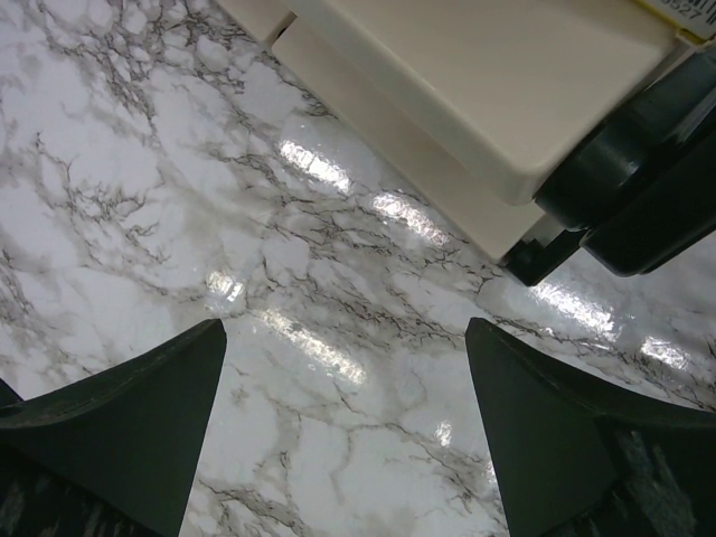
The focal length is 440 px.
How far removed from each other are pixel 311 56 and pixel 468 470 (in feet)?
1.028

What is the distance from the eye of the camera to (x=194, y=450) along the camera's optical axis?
0.123m

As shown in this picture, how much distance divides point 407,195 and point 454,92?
24.0 centimetres

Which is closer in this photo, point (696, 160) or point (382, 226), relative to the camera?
point (696, 160)

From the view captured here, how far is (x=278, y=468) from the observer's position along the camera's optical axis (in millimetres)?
340

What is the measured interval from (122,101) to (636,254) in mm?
440

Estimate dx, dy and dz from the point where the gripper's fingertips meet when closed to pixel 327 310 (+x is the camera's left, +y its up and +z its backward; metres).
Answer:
(0.020, -0.010, -0.185)

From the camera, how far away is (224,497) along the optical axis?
0.351 m

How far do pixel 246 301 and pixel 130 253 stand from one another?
0.124 metres

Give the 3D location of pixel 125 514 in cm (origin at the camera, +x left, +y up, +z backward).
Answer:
(4.7, -4.8, -8.6)

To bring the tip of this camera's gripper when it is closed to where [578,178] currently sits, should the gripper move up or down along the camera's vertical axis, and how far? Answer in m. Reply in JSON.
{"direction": "up", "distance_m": 0.037}

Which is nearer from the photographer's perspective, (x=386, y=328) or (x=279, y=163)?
(x=386, y=328)

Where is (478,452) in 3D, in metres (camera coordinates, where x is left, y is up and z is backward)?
(-0.080, -0.125, -0.300)

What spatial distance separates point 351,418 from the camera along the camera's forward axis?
0.325 metres

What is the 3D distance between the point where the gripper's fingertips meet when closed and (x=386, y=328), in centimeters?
17.5

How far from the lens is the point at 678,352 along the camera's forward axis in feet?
0.888

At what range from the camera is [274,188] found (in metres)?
0.350

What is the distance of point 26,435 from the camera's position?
0.200 feet

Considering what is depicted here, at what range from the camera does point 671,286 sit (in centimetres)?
27.3

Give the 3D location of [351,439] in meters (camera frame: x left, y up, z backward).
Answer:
(0.007, -0.125, -0.325)

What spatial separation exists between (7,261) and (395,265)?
15.21 inches

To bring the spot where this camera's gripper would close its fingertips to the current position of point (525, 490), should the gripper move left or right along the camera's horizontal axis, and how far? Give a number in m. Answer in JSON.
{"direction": "right", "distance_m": 0.043}

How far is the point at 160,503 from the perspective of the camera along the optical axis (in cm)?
10.1

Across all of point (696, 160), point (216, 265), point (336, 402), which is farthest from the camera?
point (216, 265)

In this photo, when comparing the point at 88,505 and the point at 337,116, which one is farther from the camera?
the point at 337,116

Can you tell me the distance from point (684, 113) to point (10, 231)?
531 mm

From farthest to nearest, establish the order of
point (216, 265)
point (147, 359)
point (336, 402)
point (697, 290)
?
point (216, 265) > point (336, 402) > point (697, 290) > point (147, 359)
